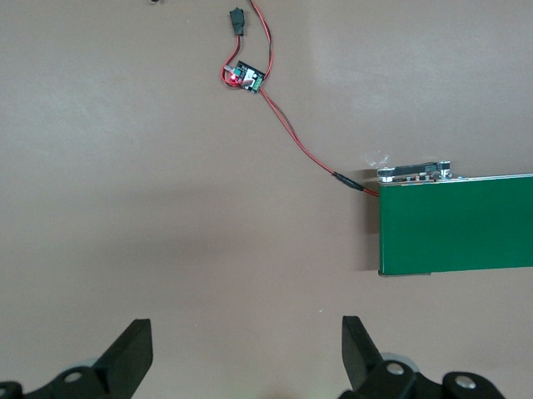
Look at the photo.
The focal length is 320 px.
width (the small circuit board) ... 0.034 m
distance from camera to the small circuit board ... 0.523 m
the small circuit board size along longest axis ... 0.051 m
